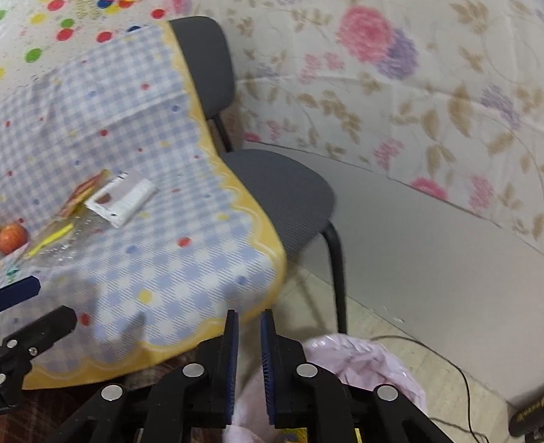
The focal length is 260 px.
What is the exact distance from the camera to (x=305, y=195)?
1.094ft

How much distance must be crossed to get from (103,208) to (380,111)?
48.4 centimetres

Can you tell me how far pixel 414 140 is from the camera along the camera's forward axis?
0.400 meters

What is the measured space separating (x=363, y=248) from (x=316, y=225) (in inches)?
14.45

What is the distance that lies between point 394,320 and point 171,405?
28.65 inches

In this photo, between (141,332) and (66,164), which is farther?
(66,164)

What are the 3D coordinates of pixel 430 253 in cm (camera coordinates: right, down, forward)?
(32.9, 5.4, 47.0)

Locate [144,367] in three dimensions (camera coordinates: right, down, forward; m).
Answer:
(-0.138, 0.156, 0.230)

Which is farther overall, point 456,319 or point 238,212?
point 456,319

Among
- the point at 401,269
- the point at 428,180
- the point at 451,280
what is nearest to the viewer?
the point at 428,180

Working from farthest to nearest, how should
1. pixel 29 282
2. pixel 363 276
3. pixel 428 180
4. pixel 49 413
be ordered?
1. pixel 363 276
2. pixel 428 180
3. pixel 49 413
4. pixel 29 282

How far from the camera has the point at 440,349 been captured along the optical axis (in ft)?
1.733

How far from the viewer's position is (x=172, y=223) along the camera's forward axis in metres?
0.328

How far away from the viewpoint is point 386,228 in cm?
54.1

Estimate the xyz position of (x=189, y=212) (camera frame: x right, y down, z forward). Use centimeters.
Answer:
(-11.1, -1.3, 34.4)

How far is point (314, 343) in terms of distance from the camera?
0.357 m

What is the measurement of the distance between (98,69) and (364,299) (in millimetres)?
894

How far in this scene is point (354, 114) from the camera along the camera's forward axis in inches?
18.44

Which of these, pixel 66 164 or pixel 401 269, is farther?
pixel 401 269

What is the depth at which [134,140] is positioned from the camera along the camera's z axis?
489mm

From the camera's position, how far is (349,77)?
1.410 ft

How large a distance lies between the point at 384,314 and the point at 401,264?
0.646ft

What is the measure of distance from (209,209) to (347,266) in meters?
0.483
